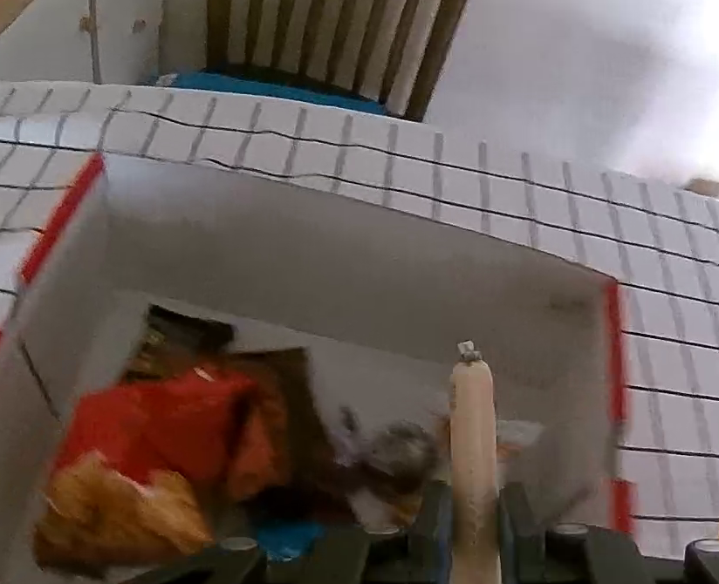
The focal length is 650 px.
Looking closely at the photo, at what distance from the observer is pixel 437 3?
3.067 feet

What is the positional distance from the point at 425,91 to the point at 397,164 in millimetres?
589

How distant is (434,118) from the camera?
1225mm

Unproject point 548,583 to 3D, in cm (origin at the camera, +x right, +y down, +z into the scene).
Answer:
(2.7, 4.4, 8.8)

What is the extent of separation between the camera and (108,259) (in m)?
0.35

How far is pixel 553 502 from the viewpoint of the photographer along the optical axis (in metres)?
0.30

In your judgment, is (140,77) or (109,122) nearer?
(109,122)

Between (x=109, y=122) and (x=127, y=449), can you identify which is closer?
(x=127, y=449)

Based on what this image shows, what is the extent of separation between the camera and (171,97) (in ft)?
1.66

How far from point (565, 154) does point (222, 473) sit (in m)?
1.16

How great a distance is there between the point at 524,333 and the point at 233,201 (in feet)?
0.55

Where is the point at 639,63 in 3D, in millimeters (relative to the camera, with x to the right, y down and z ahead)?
(499, -435, 1080)

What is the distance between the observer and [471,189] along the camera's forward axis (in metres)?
0.49

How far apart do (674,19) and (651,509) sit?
0.98m

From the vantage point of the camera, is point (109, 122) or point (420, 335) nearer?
point (420, 335)

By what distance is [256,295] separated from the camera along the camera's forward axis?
0.36m

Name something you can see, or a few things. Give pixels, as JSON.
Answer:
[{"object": "pale sausage stick", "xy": [473, 458]}]

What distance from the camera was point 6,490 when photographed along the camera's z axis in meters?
0.26
